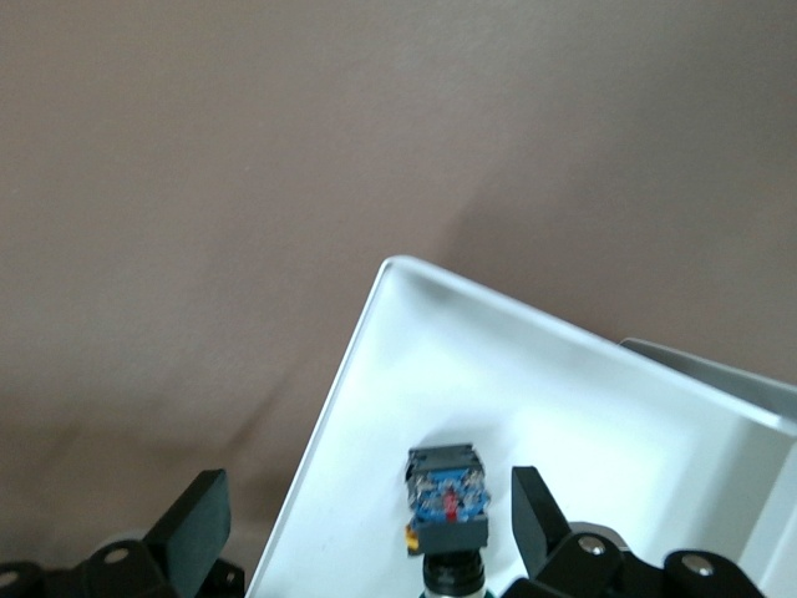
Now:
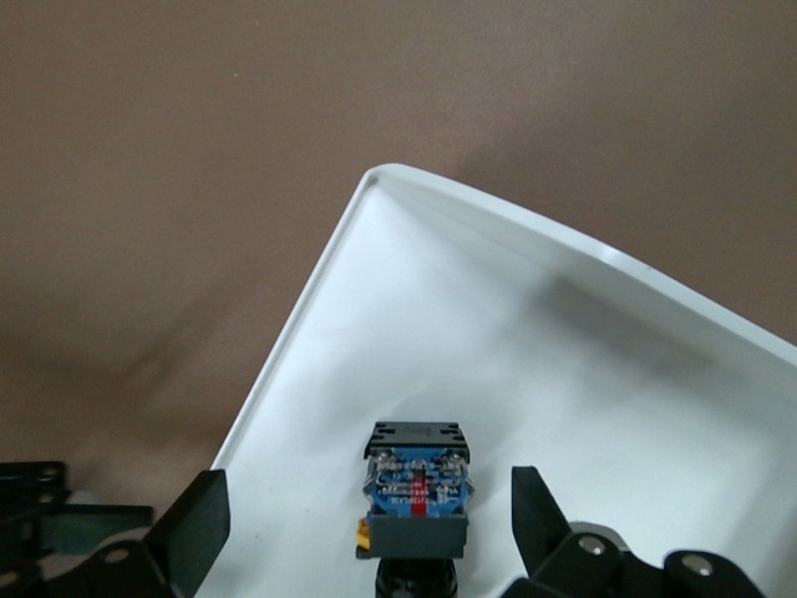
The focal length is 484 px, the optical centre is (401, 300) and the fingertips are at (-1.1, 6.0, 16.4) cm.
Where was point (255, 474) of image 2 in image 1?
[318, 501]
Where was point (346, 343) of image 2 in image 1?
[381, 391]
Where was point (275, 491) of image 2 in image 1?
[335, 513]
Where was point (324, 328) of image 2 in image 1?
[362, 381]
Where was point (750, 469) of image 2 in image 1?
[679, 451]
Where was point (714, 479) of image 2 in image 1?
[654, 463]
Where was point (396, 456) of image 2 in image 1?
[431, 478]
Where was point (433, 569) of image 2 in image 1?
[466, 558]
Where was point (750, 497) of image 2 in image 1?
[677, 471]
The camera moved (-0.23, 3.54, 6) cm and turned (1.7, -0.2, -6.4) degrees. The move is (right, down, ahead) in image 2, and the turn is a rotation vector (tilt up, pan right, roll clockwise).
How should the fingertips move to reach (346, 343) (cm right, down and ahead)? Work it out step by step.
Same point in image 1: (381, 391)
Lens distortion: small
Corrected for the turn = (381, 391) rotated by (-1.7, 0.2, 6.4) degrees = (372, 403)
Shift in y = 403 − 343 = 60 px
Pixels from centre = 403 − 300 = 103 px
Depth = (focal length × move down − pixels from centre × move ahead) / shift = (484 × 3.54 − 103 × 6) / 60 = (1713.36 − 618) / 60 = 1095.36 / 60 = 18.3 cm
Right of the camera = (x − centre x) × depth / focal length = (346 − 401) × 18.3 / 484 = -2.1 cm
Down from the camera = (y − centre y) × depth / focal length = (343 − 300) × 18.3 / 484 = 1.6 cm
Offset = (right, down, depth) − fingertips = (-2.1, 1.6, 18.3) − (-1.1, 6.0, 16.4) = (-1.0, -4.4, 1.9) cm
Is that point where the fingertips would close? no
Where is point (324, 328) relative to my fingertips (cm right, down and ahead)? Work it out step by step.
Same point in image 1: (362, 381)
Lens distortion: small
Corrected for the turn = (362, 381) rotated by (-1.7, 0.2, 6.4) degrees = (354, 391)
Shift in y = 391 − 328 = 63 px
Pixels from centre = 391 − 300 = 91 px
Depth = (focal length × move down − pixels from centre × move ahead) / shift = (484 × 3.54 − 91 × 6) / 63 = (1713.36 − 546) / 63 = 1167.36 / 63 = 18.5 cm
Right of the camera = (x − centre x) × depth / focal length = (324 − 401) × 18.5 / 484 = -2.9 cm
Down from the camera = (y − centre y) × depth / focal length = (328 − 300) × 18.5 / 484 = 1.1 cm
Offset = (right, down, depth) − fingertips = (-2.9, 1.1, 18.5) − (-1.1, 6.0, 16.4) = (-1.8, -4.9, 2.1) cm
Is that point where the fingertips would close? no
